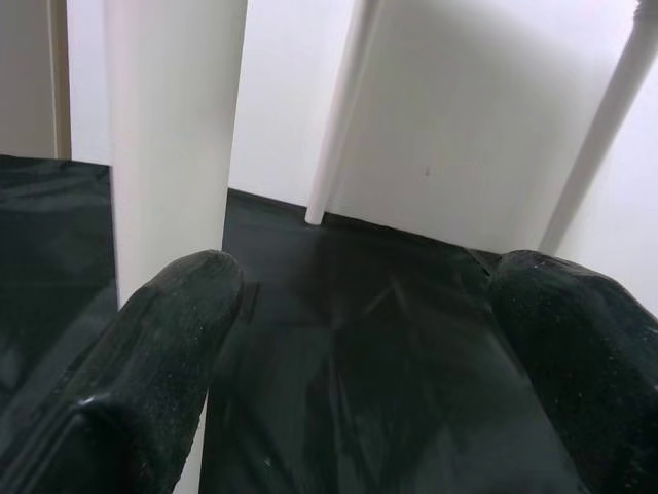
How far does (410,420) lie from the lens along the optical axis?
334 mm

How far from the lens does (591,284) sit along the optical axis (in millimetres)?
73

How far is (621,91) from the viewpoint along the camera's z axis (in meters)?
0.556

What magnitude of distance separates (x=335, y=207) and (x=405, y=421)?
1.422 ft

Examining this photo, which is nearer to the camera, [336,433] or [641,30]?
[336,433]

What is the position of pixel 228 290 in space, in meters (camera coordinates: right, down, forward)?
(-0.022, 0.010, 0.088)

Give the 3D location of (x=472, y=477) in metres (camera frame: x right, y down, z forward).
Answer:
(0.099, 0.166, 0.295)

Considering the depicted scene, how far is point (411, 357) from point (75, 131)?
26.02 inches

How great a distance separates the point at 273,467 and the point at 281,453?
1.2 centimetres

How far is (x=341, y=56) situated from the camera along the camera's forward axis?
0.617 m

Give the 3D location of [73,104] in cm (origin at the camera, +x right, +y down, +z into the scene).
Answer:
(-43.0, -23.1, 68.1)

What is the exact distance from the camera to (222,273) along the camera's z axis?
8.9cm

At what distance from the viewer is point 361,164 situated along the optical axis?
0.683 m

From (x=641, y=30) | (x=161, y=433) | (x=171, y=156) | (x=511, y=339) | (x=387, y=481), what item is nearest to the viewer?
(x=161, y=433)

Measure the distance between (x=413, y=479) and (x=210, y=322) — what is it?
0.865 feet

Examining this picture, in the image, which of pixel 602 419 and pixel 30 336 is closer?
pixel 602 419

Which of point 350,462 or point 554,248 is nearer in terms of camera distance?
point 350,462

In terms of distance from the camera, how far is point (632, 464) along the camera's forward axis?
59 millimetres

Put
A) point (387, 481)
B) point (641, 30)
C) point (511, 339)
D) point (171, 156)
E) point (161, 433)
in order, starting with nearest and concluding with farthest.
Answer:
point (161, 433) → point (511, 339) → point (171, 156) → point (387, 481) → point (641, 30)

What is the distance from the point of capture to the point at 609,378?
2.45 inches

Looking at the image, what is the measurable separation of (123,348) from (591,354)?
0.072 metres

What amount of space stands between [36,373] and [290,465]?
0.181m

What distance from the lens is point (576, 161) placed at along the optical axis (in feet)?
1.962
